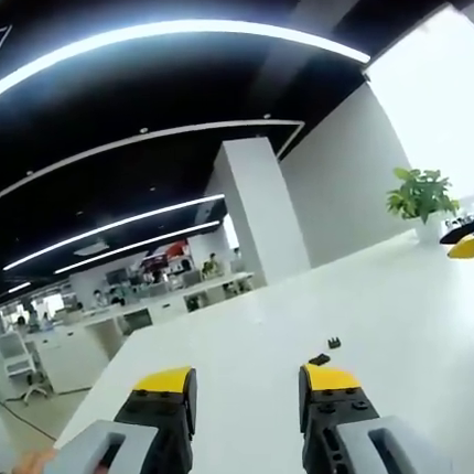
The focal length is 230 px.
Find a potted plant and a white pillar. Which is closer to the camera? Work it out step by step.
Potted plant: pixel (421, 197), depth ≈ 77.5 cm
White pillar: pixel (259, 206), depth ≈ 315.8 cm
Depths: 77.5 < 315.8
Closer to the camera: potted plant
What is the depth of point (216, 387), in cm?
32.5
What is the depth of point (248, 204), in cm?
311.6
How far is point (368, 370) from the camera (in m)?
0.235
